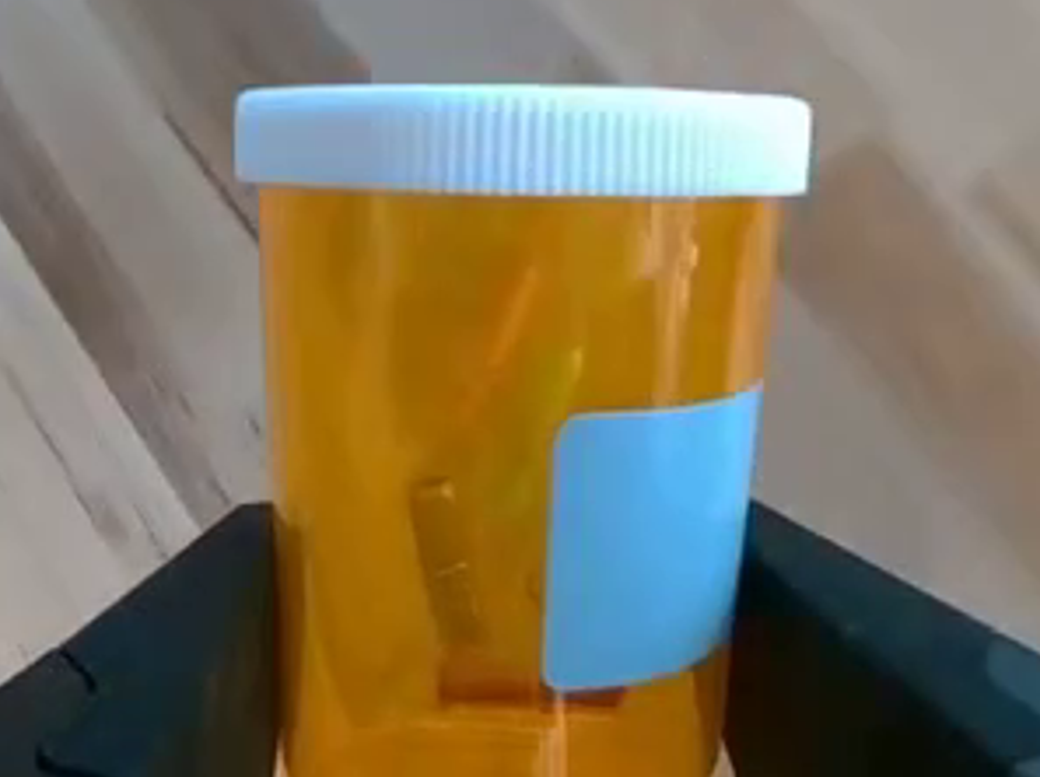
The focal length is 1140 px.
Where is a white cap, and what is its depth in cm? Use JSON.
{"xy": [498, 141], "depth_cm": 7.6}
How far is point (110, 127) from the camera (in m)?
0.261
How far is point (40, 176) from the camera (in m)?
0.260
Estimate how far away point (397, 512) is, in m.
0.083
